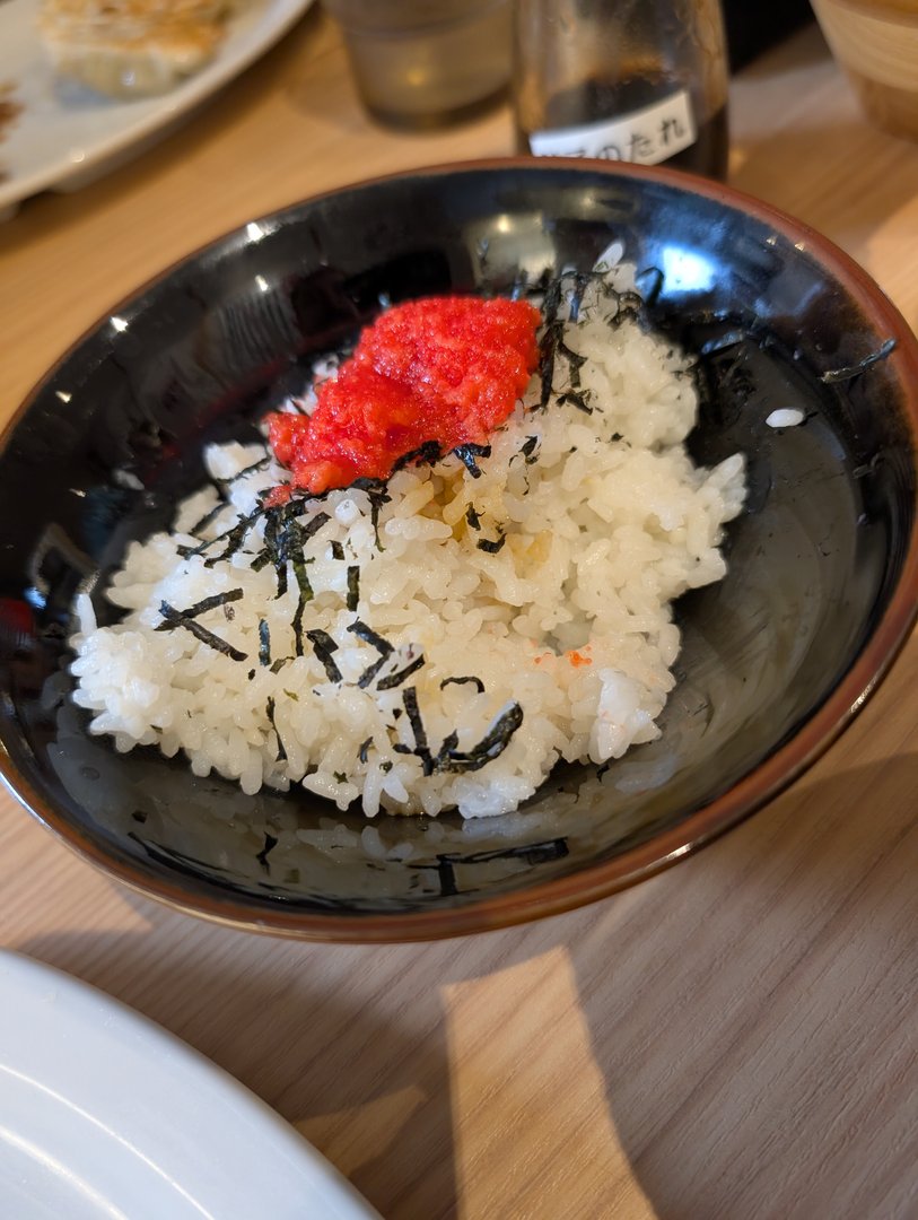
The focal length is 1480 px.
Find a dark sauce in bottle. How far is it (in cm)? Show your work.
Position in the image: (637, 99)
Opposite edges: (549, 99), (729, 140)
Size in the image = √((729 - 549)² + (140 - 99)²) = 185 px
Physical size ≈ 4.9 cm
Distance from the camera = focal length × physical size / size in the image = 1480 × 4.9 / 185 = 39.2 cm
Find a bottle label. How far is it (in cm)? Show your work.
Position in the image: (627, 134)
Opposite edges: (532, 149), (693, 123)
Size in the image = √((693 - 532)² + (149 - 123)²) = 163 px
Physical size ≈ 4.3 cm
Distance from the camera = focal length × physical size / size in the image = 1480 × 4.3 / 163 = 39.0 cm
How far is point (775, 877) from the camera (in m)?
0.294
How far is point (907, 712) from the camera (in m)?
0.308
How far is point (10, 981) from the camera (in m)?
0.293
